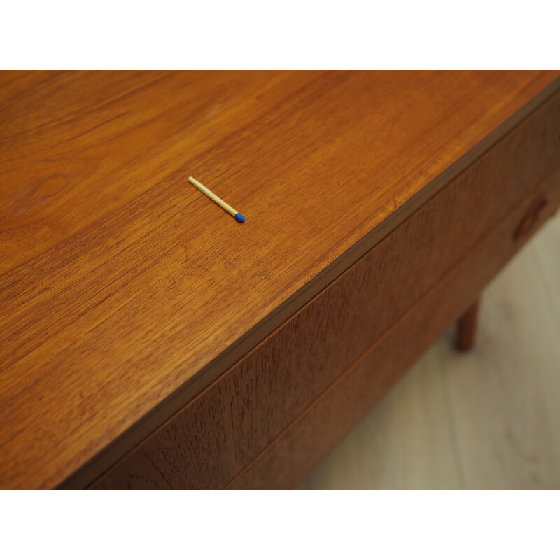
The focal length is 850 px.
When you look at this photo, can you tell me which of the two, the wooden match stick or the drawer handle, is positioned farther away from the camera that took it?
drawer handle

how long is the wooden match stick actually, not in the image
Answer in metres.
0.048

